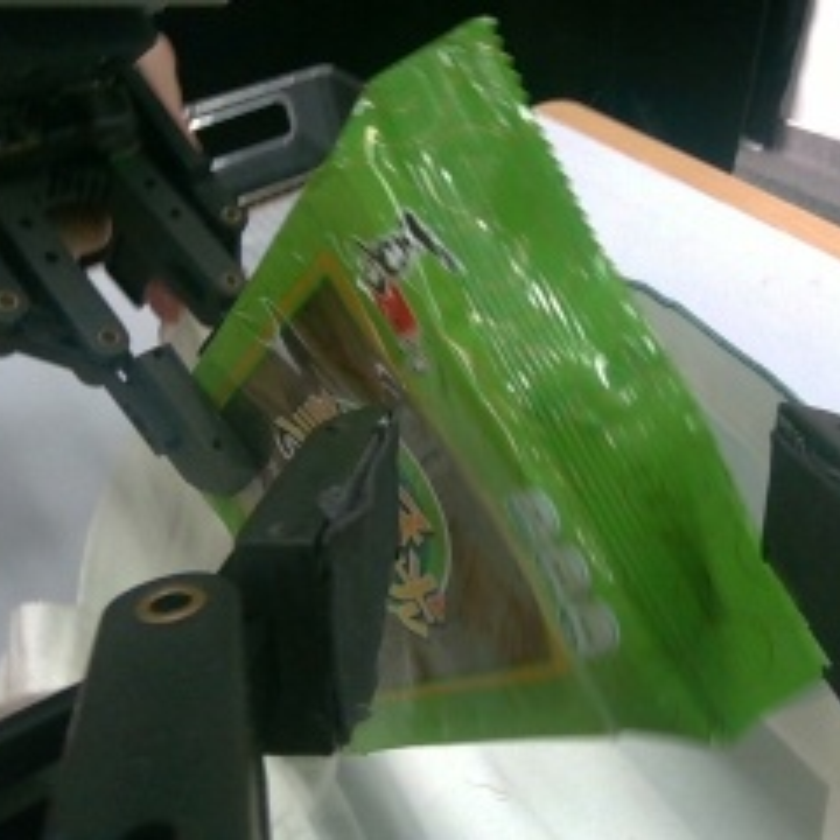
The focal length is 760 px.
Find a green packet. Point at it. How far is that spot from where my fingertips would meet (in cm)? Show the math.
Where the fingertips would meet: pixel (580, 463), depth ≈ 11.2 cm
Green packet: pixel (589, 610), depth ≈ 12.9 cm
Forward = object depth − fingertip depth = 12.9 − 11.2 = 1.7 cm
Right of the fingertips ≈ 0.3 cm
Down from the fingertips ≈ 2.6 cm
Distance = √(forward² + right² + down²) = √(1.7² + 0.3² + 2.6²) = 3.1 cm
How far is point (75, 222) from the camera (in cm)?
21.0
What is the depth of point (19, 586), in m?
0.336
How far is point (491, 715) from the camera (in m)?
0.157
